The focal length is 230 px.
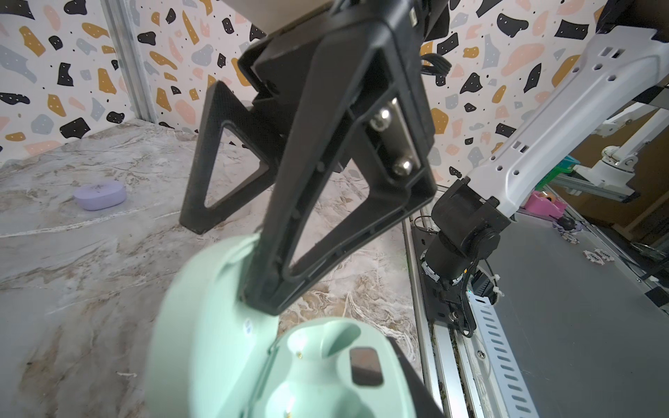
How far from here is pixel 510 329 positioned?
1.170ft

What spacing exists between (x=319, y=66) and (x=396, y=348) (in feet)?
0.28

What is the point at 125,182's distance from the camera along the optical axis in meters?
0.43

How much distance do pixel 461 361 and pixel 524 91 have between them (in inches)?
21.92

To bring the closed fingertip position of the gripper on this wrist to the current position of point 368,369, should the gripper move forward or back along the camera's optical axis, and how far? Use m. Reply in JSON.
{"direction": "back", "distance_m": 0.031}

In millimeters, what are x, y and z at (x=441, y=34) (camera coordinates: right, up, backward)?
(73, 113, -152)

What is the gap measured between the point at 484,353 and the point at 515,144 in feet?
0.85

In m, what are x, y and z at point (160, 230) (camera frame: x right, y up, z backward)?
(-0.263, -0.014, -0.364)

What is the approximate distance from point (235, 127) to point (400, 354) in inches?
5.35

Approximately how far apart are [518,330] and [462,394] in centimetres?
15.7

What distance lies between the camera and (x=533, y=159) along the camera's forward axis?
0.918ft

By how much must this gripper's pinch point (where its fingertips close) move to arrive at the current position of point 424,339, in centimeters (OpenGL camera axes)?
(13.0, -9.9, -22.4)

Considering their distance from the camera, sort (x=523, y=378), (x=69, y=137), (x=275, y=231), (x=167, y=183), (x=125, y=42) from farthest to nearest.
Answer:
(x=125, y=42) → (x=69, y=137) → (x=167, y=183) → (x=523, y=378) → (x=275, y=231)

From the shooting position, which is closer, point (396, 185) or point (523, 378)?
point (396, 185)

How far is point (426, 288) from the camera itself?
14.59 inches

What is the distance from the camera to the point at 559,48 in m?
0.47

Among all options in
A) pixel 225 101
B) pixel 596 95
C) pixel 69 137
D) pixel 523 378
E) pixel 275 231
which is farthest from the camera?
pixel 69 137

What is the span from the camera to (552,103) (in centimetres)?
27.1

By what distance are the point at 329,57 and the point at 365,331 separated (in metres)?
0.08

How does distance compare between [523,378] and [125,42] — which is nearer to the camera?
[523,378]

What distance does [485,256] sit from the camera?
338 millimetres

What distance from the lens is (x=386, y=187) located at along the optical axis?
0.309ft

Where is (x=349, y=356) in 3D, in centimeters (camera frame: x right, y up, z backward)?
(0.6, -3.6, -6.7)

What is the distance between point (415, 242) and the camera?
0.45 m

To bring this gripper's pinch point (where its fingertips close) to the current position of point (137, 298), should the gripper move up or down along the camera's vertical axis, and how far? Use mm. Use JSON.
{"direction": "down", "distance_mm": 36}

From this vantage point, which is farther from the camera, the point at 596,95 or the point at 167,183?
the point at 167,183

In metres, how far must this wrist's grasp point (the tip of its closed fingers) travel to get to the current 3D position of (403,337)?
0.26
